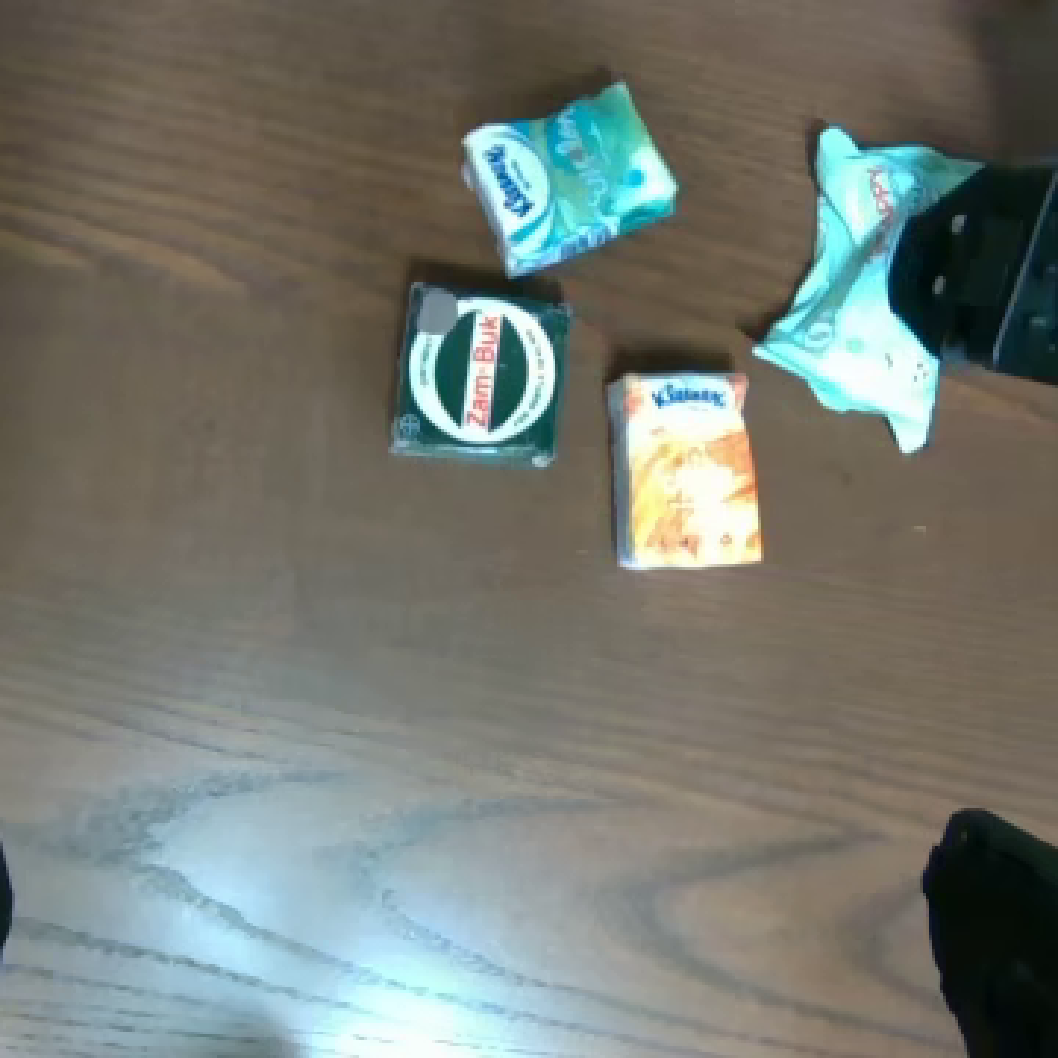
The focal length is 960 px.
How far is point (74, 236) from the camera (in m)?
0.373
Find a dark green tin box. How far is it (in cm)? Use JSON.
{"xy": [483, 374], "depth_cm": 36.1}
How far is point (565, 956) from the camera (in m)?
0.373
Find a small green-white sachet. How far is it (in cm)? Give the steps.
Location: (865, 286)
Edges: (838, 412), (893, 147)
Size in the image = √((893 - 838)² + (412 - 147)²) = 271 px
Real size ≈ 11.3 cm
Distance = focal length · real size / size in the image = 960 · 11.3 / 271 = 40.0 cm
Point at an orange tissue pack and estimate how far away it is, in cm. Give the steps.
Location: (692, 468)
Edges: (683, 373), (689, 569)
Size in the image = √((689 - 683)² + (569 - 373)²) = 196 px
Real size ≈ 7.4 cm
Distance = focal length · real size / size in the image = 960 · 7.4 / 196 = 36.2 cm
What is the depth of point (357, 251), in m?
0.384
